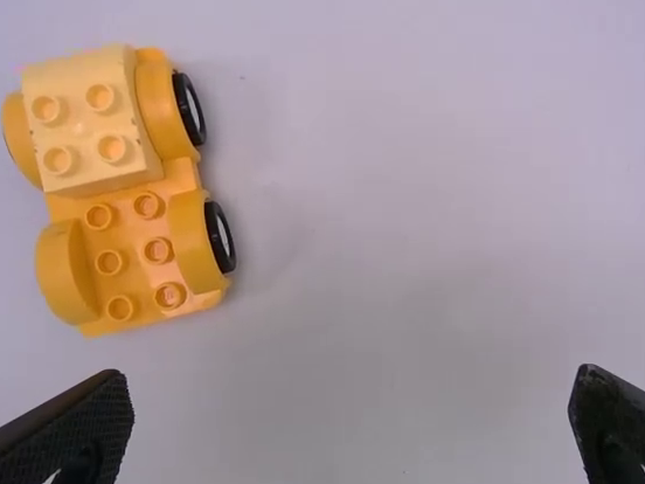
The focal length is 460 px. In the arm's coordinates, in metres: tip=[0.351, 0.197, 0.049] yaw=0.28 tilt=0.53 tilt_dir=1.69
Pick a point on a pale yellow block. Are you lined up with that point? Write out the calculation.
Pale yellow block: at (94, 147)
Spot straight below the gripper: (330, 331)
Error right in the picture ≈ -0.074 m
Error up in the picture ≈ 0.063 m
Picture right, in the arm's axes = (cos(yaw), sin(yaw)) = (cos(0.28), sin(0.28)) = (0.961, 0.276)
Picture up, in the arm's axes = (-sin(yaw), cos(yaw)) = (-0.276, 0.961)
Move = error right × picture right + error up × picture up = -0.074 × (0.961, 0.276) + 0.063 × (-0.276, 0.961) = (-0.089, 0.040) m
New position = tip + move = (0.351, 0.197) + (-0.089, 0.040) = (0.262, 0.237) m
Distance to move = √((-0.089)² + 0.040²) = 0.098 m
Lined up (within 0.02 m)? 0.098 ≥ 0.02, so no
